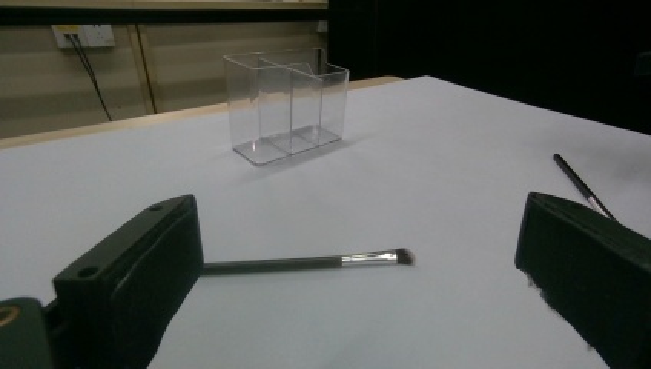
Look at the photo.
<question>Which way, up or down in the image, would the outlet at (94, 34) have to slide to end up at the silver ferrule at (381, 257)?</question>
<answer>down</answer>
<question>What horizontal direction, left or right, takes the outlet to the organizer at (287, 88) in this picture?</question>
<answer>right</answer>
<question>Keeping the silver ferrule where it is, which way must the outlet be moved to reach it, right or left?</question>
<answer>right</answer>
<question>If the robot picked up the organizer at (287, 88) and carried it to the outlet, would that object end up farther from the camera or closer to it than where it started?</question>
<answer>farther</answer>
